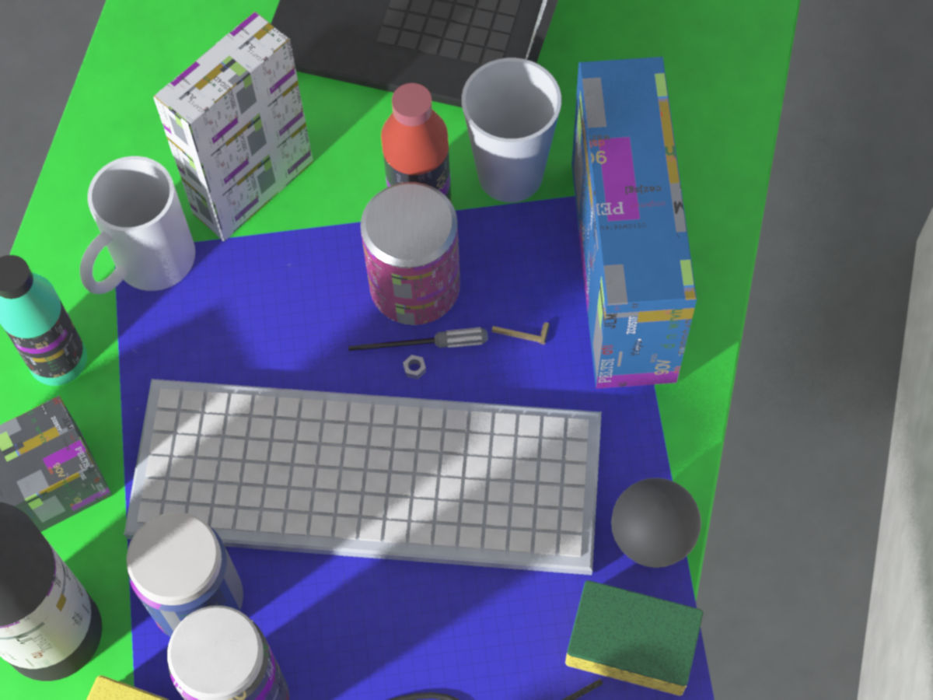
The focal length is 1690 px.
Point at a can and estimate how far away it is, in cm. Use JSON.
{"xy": [411, 253], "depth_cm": 127.8}
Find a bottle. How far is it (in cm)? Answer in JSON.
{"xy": [416, 141], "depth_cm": 129.2}
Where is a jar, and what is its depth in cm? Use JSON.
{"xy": [181, 568], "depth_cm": 117.6}
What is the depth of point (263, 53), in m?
1.271
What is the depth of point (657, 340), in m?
1.271
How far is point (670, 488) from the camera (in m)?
1.248
